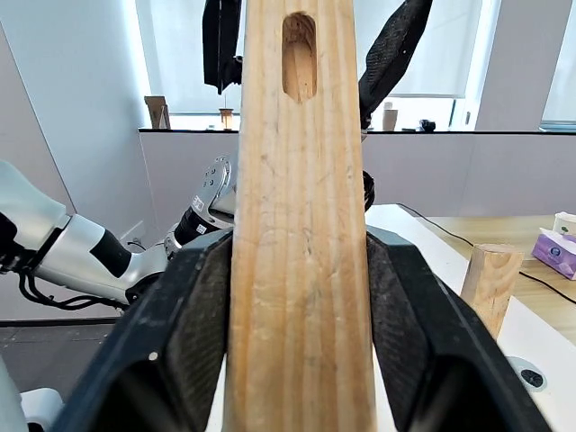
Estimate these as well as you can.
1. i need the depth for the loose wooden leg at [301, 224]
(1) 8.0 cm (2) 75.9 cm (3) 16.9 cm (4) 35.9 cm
(1)
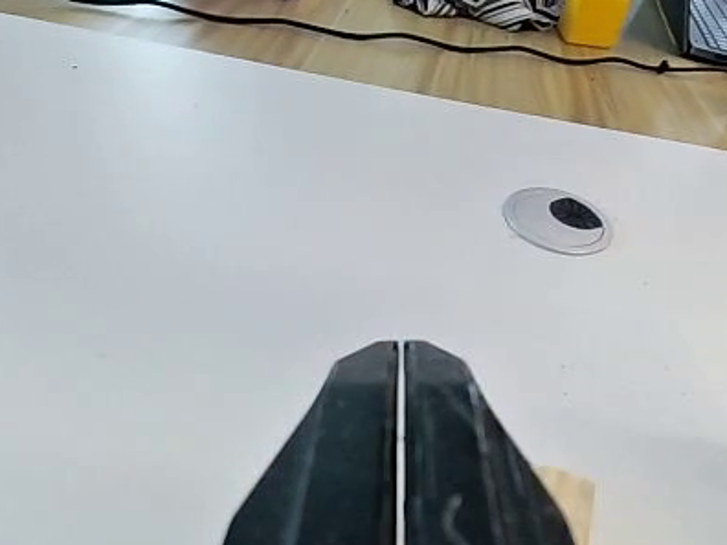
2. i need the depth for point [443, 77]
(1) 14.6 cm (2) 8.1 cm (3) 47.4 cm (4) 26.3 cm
(3)
